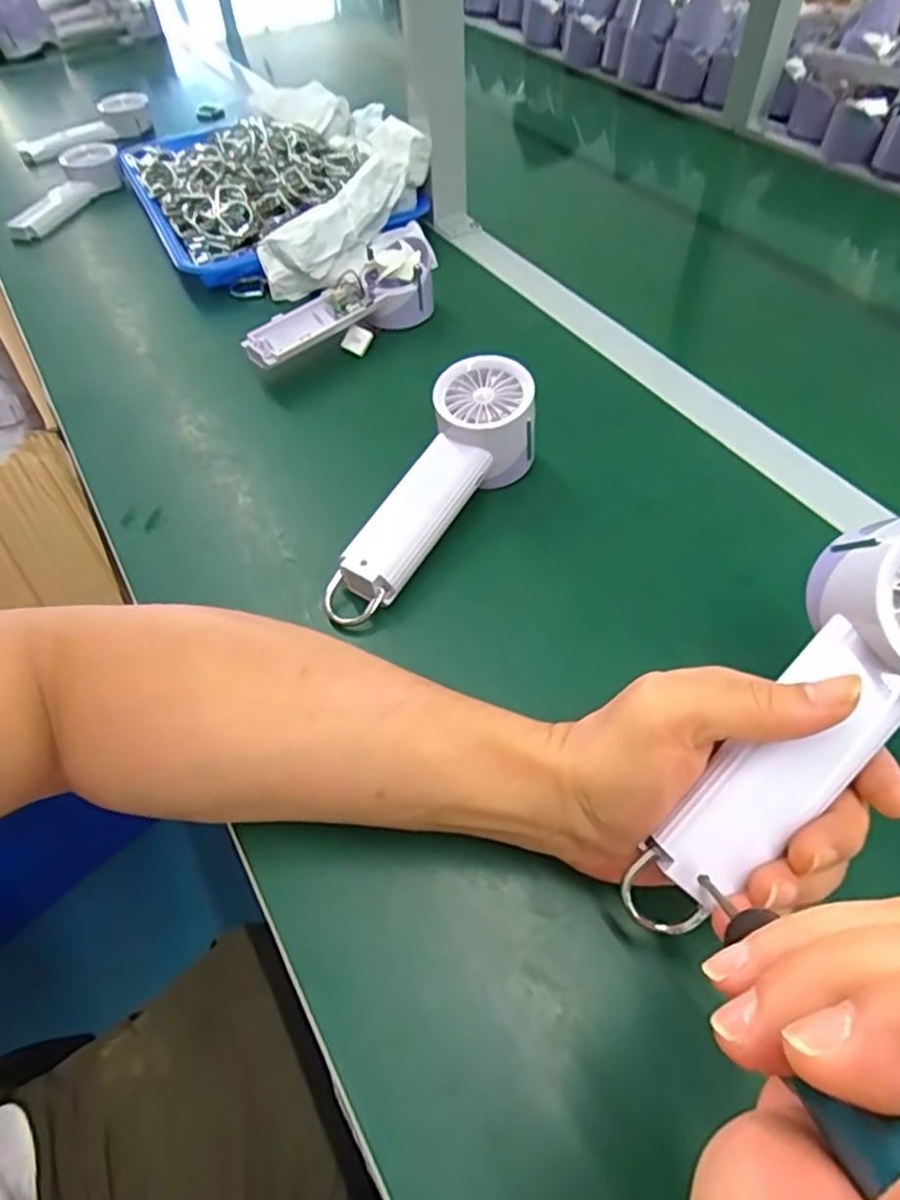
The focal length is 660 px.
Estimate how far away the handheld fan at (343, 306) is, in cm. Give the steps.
Edges: (261, 371), (431, 246)
Actual span ≈ 17.3 cm
Span in the image = sqrt((431 - 261)^2 + (371 - 246)^2) = 211 px
Distance from the camera = focal length * actual span / span in the image = 660 * 17.3 / 211 = 54.1 cm
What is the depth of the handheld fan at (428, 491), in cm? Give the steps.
Edges: (504, 356), (353, 628)
Actual span ≈ 19.8 cm
Span in the image = sqrt((504 - 353)^2 + (628 - 356)^2) = 311 px
Distance from the camera = focal length * actual span / span in the image = 660 * 19.8 / 311 = 42.0 cm
